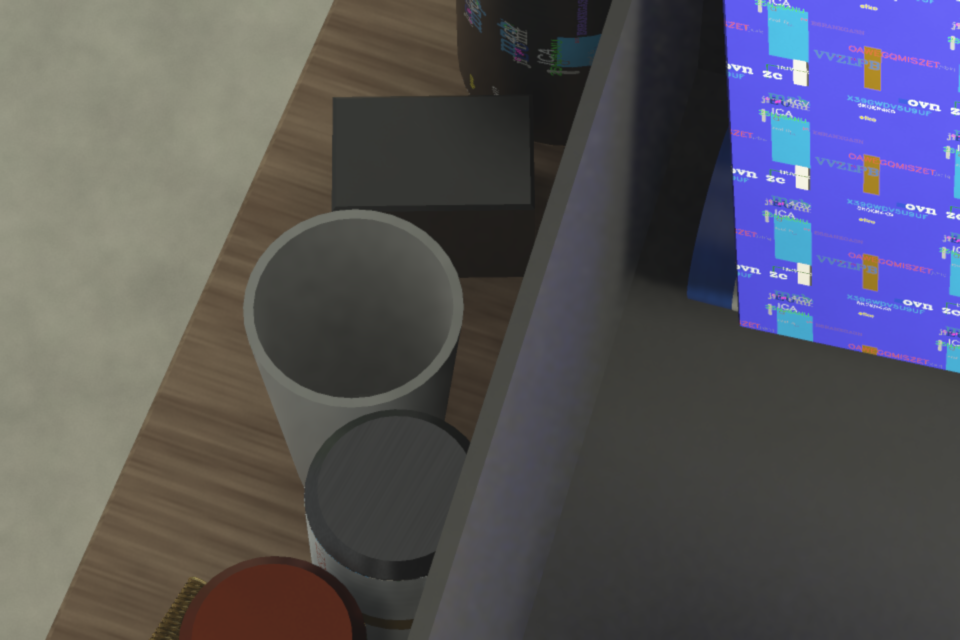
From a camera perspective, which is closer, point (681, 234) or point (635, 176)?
point (635, 176)

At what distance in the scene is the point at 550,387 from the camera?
3.576 ft

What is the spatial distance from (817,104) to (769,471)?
19.9 centimetres

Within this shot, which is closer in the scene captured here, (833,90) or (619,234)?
(833,90)

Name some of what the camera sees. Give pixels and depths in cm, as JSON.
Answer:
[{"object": "can", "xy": [383, 510], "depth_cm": 107.1}, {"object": "cup", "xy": [352, 324], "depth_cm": 119.2}]

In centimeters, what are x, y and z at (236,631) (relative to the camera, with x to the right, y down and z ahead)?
(-6.8, 8.7, 105.6)

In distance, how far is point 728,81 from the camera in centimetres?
105.6

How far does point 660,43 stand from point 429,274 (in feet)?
0.326

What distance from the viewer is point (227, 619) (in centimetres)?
105.7

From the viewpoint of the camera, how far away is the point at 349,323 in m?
1.192

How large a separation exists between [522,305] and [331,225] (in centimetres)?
15.1

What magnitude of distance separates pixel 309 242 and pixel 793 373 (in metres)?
0.182

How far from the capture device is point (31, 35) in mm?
2215

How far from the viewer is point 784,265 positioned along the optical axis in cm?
113.1

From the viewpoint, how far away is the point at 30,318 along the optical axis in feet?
7.003

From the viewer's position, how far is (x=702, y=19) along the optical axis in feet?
4.114

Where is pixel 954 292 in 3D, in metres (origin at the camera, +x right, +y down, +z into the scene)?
(0.140, -0.008, 1.116)

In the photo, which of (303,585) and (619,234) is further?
(619,234)
